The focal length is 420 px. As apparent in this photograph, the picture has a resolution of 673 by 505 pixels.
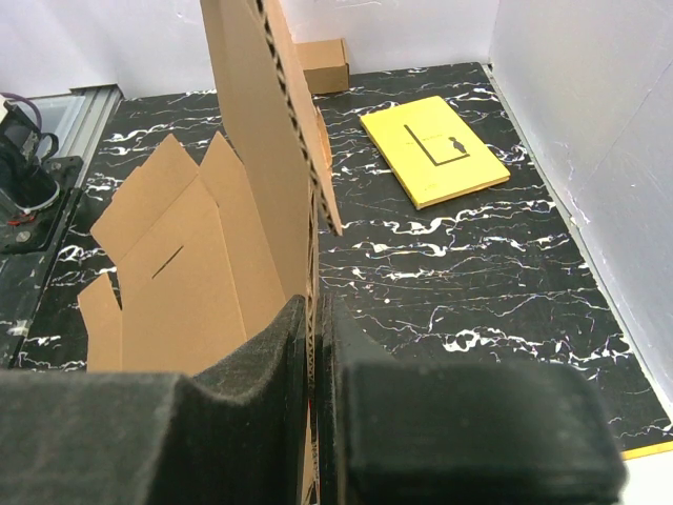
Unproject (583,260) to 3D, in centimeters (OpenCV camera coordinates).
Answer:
(31.0, 0.5, 51.8)

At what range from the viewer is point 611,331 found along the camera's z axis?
0.46 metres

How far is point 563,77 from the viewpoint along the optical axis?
574 millimetres

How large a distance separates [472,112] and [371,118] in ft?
0.58

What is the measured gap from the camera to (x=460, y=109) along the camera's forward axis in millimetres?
711

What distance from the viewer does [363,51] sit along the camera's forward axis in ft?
2.61

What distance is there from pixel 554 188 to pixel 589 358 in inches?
10.10

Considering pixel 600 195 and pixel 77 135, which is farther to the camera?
pixel 77 135

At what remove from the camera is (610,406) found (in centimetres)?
41.4

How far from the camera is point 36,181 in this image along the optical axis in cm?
59.8

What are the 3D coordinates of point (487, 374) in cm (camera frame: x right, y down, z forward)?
(1.3, 1.0, 3.6)

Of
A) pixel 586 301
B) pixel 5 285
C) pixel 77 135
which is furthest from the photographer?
pixel 77 135

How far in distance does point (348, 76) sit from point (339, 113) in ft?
0.28

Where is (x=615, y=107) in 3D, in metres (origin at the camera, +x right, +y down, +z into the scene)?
(0.327, -0.175, 0.481)

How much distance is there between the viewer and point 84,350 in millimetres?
486

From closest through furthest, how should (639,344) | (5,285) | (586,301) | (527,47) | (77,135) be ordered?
1. (639,344)
2. (586,301)
3. (5,285)
4. (527,47)
5. (77,135)

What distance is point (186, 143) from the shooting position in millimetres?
705

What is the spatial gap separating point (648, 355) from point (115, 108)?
919mm

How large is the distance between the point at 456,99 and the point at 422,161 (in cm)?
19.5

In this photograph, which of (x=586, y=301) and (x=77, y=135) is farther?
(x=77, y=135)

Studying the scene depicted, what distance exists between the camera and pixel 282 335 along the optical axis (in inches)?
4.09

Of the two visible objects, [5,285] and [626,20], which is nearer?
[626,20]

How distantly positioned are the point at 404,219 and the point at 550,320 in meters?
0.22
